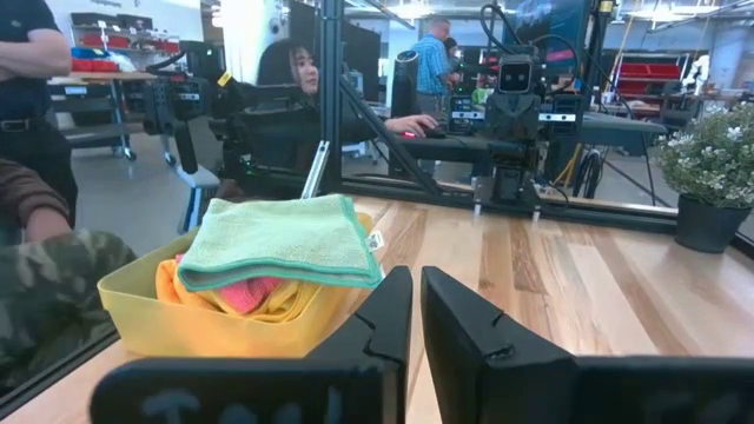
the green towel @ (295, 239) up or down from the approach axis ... down
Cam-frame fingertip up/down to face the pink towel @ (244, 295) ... down
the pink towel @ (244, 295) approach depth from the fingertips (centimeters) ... 18.7
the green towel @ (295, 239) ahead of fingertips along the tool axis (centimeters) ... 24.2
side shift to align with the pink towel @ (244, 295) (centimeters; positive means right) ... -12.7
